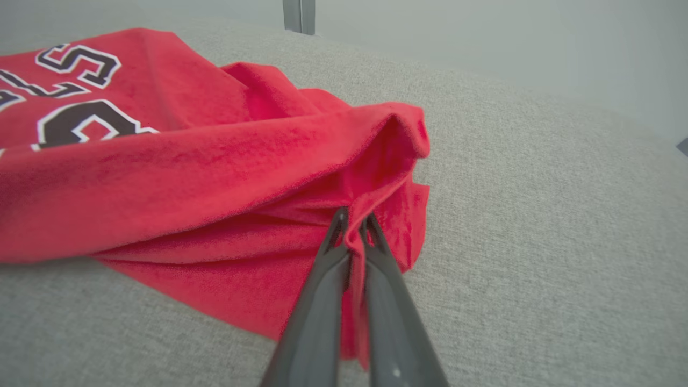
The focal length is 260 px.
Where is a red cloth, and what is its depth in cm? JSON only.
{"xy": [226, 162], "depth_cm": 11.2}
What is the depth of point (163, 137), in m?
0.106
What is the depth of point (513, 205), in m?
0.168
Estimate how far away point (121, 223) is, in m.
0.108
